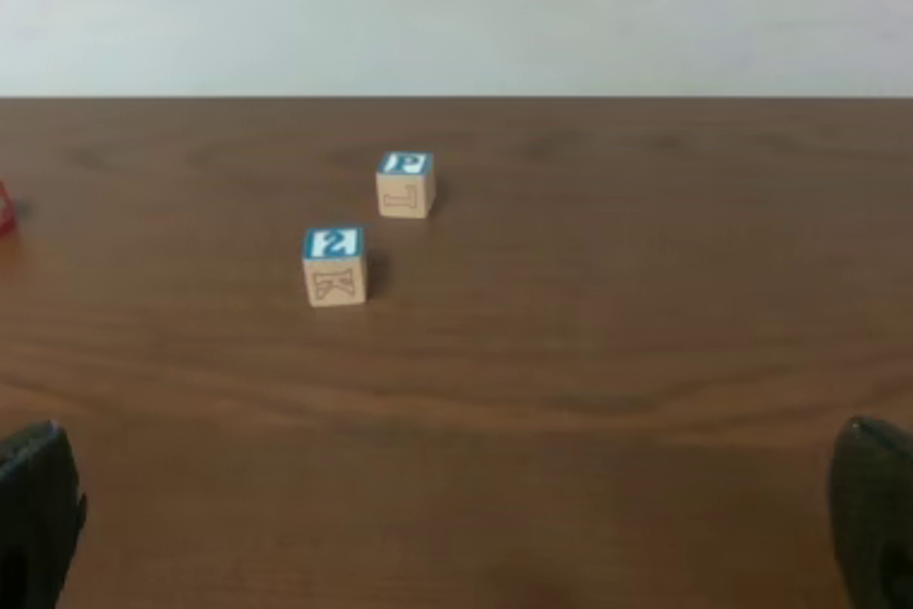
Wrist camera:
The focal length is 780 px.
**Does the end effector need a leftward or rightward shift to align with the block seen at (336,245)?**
left

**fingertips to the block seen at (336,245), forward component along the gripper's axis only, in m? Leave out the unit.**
0.283

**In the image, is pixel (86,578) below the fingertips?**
yes

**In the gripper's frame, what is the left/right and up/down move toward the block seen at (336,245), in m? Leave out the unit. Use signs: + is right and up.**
[-0.057, -0.119]

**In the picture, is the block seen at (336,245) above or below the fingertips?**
above

